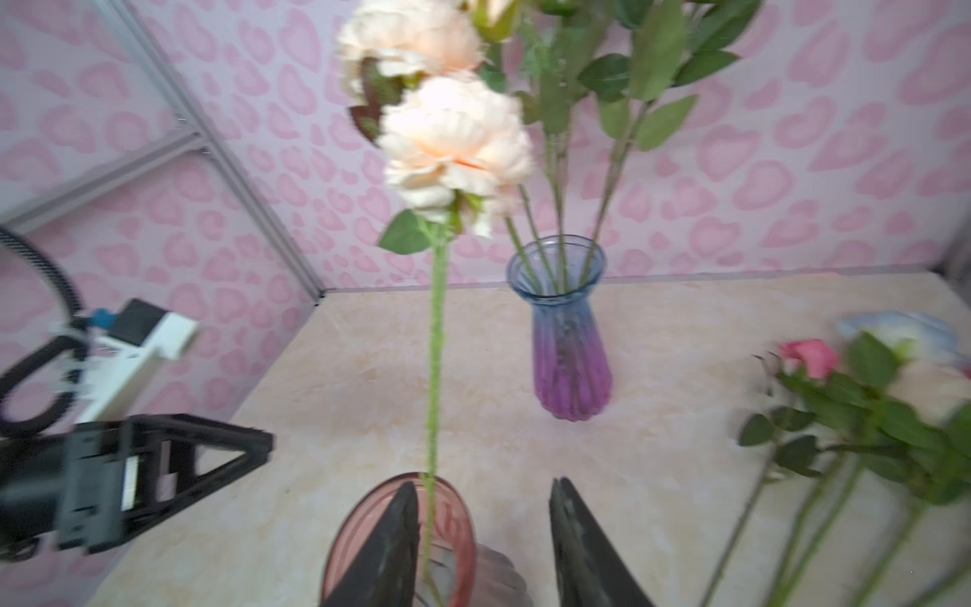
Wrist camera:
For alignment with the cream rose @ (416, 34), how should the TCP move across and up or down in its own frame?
Left by 27 millimetres, up by 120 millimetres.
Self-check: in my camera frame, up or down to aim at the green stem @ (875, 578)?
Down.
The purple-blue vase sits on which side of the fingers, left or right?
Right.
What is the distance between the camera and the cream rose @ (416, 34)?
152 millimetres.
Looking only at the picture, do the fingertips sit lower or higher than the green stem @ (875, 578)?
Higher.
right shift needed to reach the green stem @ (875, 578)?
Yes.
